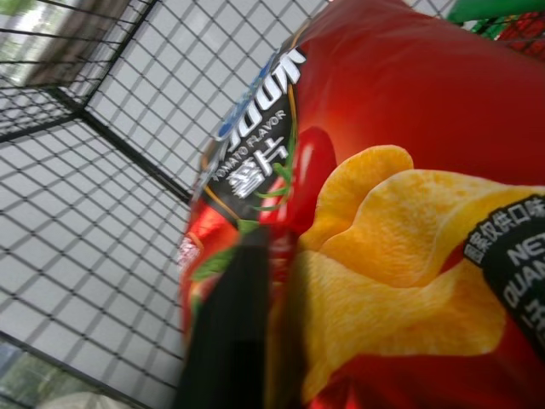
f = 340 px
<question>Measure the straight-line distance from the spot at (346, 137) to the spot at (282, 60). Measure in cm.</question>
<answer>Close to 5.0 centimeters.</answer>
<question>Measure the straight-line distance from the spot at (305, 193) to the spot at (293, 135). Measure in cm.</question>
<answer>Close to 2.2 centimeters.</answer>
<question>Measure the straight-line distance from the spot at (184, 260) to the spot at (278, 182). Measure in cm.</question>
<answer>Close to 5.3 centimeters.</answer>
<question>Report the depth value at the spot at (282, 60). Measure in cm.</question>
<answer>12.3 centimeters, roughly.</answer>
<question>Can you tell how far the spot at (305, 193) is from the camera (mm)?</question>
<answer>99 millimeters.</answer>
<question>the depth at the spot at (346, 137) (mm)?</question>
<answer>I'd estimate 91 millimeters.</answer>
